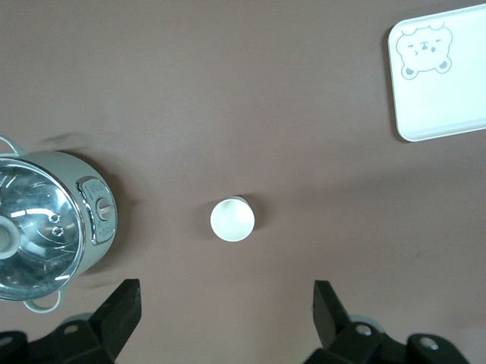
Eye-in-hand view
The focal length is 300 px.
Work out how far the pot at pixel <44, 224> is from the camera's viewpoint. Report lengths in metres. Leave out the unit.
0.514
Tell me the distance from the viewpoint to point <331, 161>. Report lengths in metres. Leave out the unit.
0.576
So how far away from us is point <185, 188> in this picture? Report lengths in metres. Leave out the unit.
0.592
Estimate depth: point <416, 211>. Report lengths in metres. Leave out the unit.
0.585
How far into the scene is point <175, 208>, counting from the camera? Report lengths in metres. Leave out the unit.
0.599
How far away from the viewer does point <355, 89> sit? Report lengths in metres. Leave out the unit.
0.555
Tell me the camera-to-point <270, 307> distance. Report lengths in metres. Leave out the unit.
0.623
